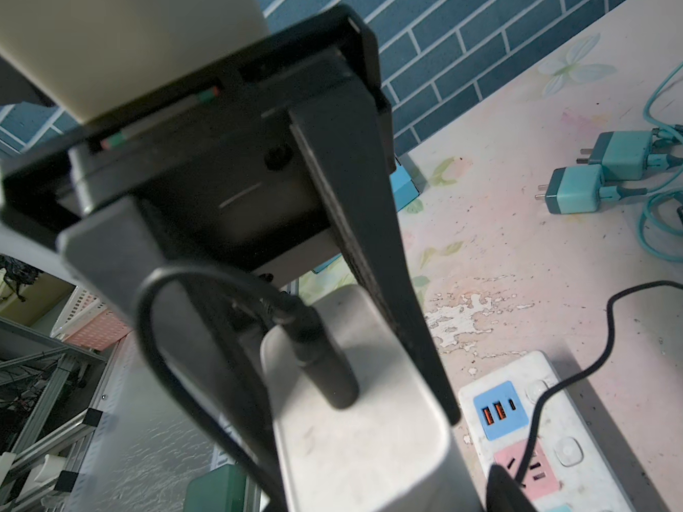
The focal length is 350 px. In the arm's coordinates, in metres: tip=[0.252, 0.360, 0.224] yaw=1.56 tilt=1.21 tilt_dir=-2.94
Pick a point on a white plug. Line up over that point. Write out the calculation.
White plug: at (383, 502)
Spot straight below the gripper: (386, 486)
Offset right in the image ≈ 0.019 m
Offset up in the image ≈ -0.010 m
Image right, in the arm's axes = (cos(yaw), sin(yaw)) = (cos(1.56), sin(1.56)) = (0.011, 1.000)
Image up, in the arm's axes = (-sin(yaw), cos(yaw)) = (-1.000, 0.011)
Move = offset right × image right + offset up × image up = 0.019 × (0.011, 1.000) + (-0.010) × (-1.000, 0.011) = (0.010, 0.019) m
New position = tip + move = (0.252, 0.360) + (0.010, 0.019) = (0.262, 0.379) m
Length of the move = √(0.010² + 0.019²) = 0.021 m
Lined up before moving (within 0.02 m)? 0.021 ≥ 0.02, so no
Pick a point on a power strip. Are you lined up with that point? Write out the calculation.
Power strip: at (574, 492)
Spot straight below the gripper: (386, 486)
Offset right in the image ≈ 0.035 m
Offset up in the image ≈ 0.024 m
Image right, in the arm's axes = (cos(yaw), sin(yaw)) = (cos(1.56), sin(1.56)) = (0.011, 1.000)
Image up, in the arm's axes = (-sin(yaw), cos(yaw)) = (-1.000, 0.011)
Move = offset right × image right + offset up × image up = 0.035 × (0.011, 1.000) + 0.024 × (-1.000, 0.011) = (-0.024, 0.035) m
New position = tip + move = (0.252, 0.360) + (-0.024, 0.035) = (0.228, 0.395) m
Length of the move = √((-0.024)² + 0.035²) = 0.042 m
Lined up (within 0.02 m)? 0.042 ≥ 0.02, so no
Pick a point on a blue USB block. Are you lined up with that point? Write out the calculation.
Blue USB block: at (502, 415)
Spot straight below the gripper: (386, 486)
Offset right in the image ≈ 0.000 m
Offset up in the image ≈ 0.077 m
Image right, in the arm's axes = (cos(yaw), sin(yaw)) = (cos(1.56), sin(1.56)) = (0.011, 1.000)
Image up, in the arm's axes = (-sin(yaw), cos(yaw)) = (-1.000, 0.011)
Move = offset right × image right + offset up × image up = 0.000 × (0.011, 1.000) + 0.077 × (-1.000, 0.011) = (-0.077, 0.001) m
New position = tip + move = (0.252, 0.360) + (-0.077, 0.001) = (0.175, 0.361) m
Length of the move = √((-0.077)² + 0.001²) = 0.077 m
Lined up (within 0.02 m)? 0.077 ≥ 0.02, so no
